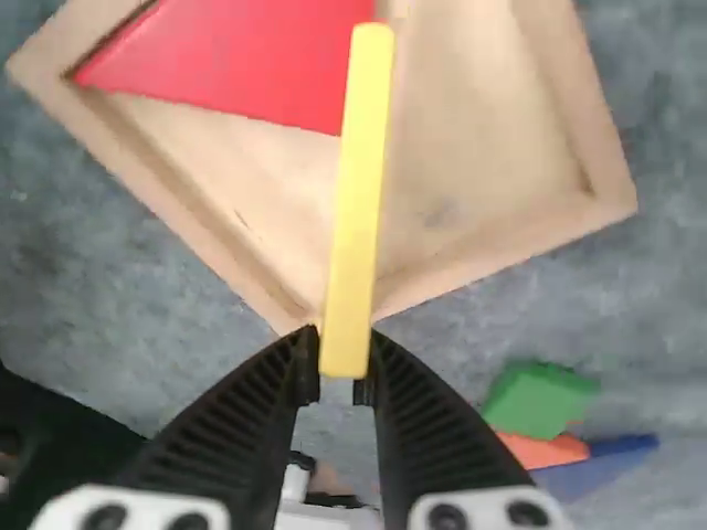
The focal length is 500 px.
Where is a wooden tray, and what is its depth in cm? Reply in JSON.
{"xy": [506, 165], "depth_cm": 15.2}
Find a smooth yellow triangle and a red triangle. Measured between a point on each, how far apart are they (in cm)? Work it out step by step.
Smooth yellow triangle: pixel (359, 184), depth: about 12.1 cm
Red triangle: pixel (263, 60), depth: about 13.1 cm
Difference across the image: about 4.2 cm
Depth difference = 13.1 - 12.1 = 1.0 cm
Distance = sqrt(difference across the image^2 + depth difference^2) = sqrt(4.2^2 + 1.0^2) = 4.3 cm
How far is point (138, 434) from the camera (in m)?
0.254
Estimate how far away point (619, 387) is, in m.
0.216
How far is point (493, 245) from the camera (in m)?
0.167
